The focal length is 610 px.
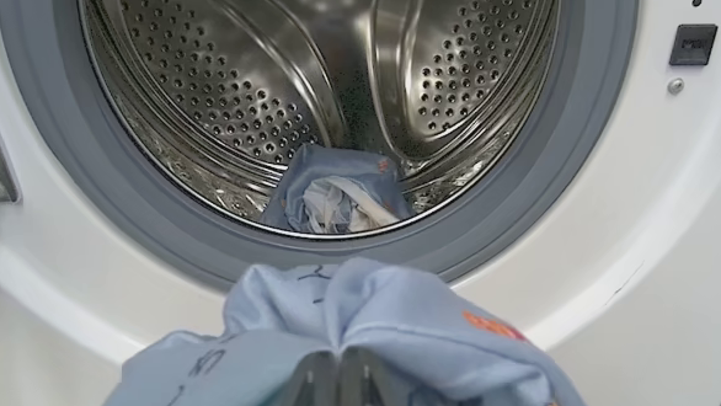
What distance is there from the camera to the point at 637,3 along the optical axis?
0.307 metres

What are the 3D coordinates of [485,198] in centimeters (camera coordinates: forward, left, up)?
(36.9, -7.7, 0.1)

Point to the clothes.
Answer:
[481, 384]

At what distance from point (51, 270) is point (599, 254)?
335 mm

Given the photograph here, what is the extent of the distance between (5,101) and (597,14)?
0.988 feet

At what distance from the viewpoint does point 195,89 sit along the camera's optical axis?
0.627 meters

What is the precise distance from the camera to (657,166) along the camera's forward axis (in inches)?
13.51

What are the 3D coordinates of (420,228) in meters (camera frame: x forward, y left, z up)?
(0.389, -0.039, -0.018)

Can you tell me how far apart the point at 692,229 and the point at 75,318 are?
1.230 feet

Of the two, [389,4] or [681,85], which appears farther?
[389,4]

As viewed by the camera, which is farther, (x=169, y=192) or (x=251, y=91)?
(x=251, y=91)

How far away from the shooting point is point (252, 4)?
0.608 metres

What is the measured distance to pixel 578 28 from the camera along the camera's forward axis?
0.313 meters

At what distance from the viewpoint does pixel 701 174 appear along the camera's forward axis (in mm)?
337

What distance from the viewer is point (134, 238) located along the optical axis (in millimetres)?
352

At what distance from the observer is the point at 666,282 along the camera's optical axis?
1.193ft

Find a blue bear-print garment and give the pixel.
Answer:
[334,195]

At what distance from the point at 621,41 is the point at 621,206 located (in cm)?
9.7
